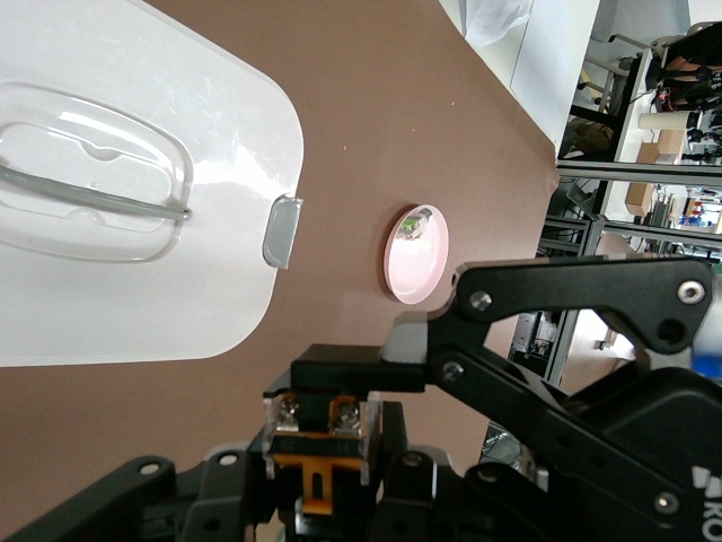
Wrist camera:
> Guess how far the point at column 658, row 488 is from the lens. Measure in mm.
97
> What's the depth of the point at column 287, row 253 in this frame? Measure in mm.
387
> Which sits in front relative to the camera, the point at column 249, row 150 or the point at column 522, row 298?
point at column 522, row 298
> Which object has the greater depth, the point at column 504, row 125 or the point at column 2, row 282?
point at column 504, row 125
> Is distance camera to the point at column 35, row 438 smaller than 900 millimetres? Write 1 for yes and 0 for no.
1
